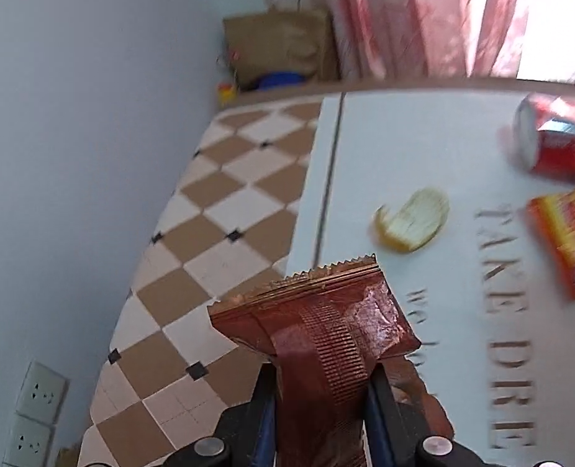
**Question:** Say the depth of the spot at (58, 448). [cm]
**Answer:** Estimated at 52.0 cm.

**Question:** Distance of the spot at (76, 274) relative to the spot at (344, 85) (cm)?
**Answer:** It comes to 54.2 cm.

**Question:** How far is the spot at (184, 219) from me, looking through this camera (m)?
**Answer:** I'd estimate 0.357 m.

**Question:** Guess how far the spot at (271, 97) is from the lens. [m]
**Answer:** About 0.456 m from the camera.

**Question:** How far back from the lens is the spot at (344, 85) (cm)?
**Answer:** Its depth is about 43.0 cm.

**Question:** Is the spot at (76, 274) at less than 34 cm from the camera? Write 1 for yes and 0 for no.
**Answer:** 0

